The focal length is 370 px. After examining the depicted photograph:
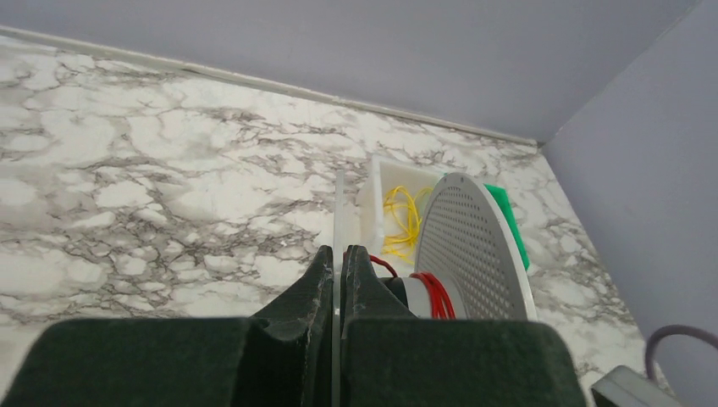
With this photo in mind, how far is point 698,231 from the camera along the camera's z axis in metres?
0.634

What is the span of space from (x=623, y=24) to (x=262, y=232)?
2.470 feet

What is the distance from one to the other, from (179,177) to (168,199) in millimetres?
38

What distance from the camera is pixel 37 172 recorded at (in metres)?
0.421

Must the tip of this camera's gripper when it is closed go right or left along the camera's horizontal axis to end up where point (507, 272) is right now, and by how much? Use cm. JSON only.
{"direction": "right", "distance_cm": 6.1}

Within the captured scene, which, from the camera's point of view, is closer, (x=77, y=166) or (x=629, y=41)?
(x=77, y=166)

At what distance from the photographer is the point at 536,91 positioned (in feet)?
2.608

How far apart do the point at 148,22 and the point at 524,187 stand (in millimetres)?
750

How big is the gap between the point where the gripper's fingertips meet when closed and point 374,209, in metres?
0.336

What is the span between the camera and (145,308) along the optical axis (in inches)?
15.12

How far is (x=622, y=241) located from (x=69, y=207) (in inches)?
36.68

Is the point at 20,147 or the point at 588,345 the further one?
the point at 588,345

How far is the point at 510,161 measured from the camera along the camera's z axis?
0.818 meters

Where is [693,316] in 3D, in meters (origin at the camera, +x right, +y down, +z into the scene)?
(0.573, 0.188, 0.627)

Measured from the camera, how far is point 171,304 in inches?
15.59

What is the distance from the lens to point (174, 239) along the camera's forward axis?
437mm

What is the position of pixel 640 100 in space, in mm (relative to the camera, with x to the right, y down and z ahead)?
(566, -218, 738)

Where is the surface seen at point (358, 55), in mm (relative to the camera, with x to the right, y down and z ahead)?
(-7, -273, 658)

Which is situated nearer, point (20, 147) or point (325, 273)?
point (325, 273)

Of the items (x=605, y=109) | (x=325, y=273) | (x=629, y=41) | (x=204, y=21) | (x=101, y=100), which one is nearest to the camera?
(x=325, y=273)

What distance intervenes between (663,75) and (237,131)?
2.630 ft

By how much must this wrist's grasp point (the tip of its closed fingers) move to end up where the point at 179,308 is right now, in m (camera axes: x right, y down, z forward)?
(-0.192, 0.090, 0.248)

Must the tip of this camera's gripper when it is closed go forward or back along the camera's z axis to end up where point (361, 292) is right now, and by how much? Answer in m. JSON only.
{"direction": "back", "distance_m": 0.055}

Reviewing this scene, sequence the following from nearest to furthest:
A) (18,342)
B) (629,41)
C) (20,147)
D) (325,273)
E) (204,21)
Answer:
(325,273)
(18,342)
(20,147)
(204,21)
(629,41)

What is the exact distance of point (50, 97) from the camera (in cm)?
48.0

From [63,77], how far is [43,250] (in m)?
0.272

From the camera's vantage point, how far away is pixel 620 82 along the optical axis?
0.780 metres
